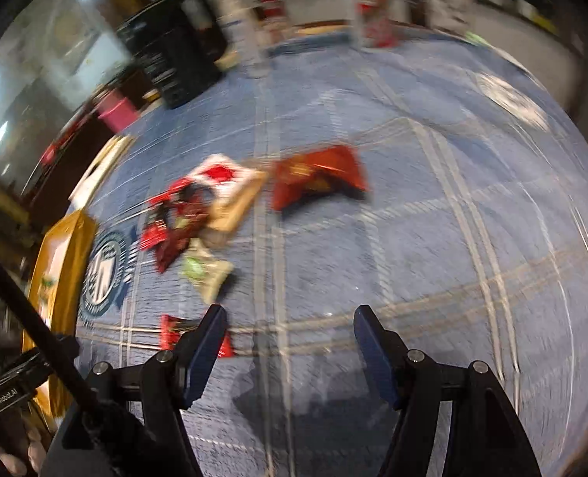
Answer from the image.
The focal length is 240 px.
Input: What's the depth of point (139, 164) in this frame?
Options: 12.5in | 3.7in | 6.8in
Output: 12.5in
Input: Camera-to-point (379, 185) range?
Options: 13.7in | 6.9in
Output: 6.9in
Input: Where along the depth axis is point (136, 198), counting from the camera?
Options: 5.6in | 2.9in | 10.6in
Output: 10.6in
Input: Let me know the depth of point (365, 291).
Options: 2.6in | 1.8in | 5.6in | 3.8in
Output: 5.6in
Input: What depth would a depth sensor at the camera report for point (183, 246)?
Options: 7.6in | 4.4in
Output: 7.6in
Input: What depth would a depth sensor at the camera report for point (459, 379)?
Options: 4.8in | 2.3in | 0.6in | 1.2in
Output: 2.3in
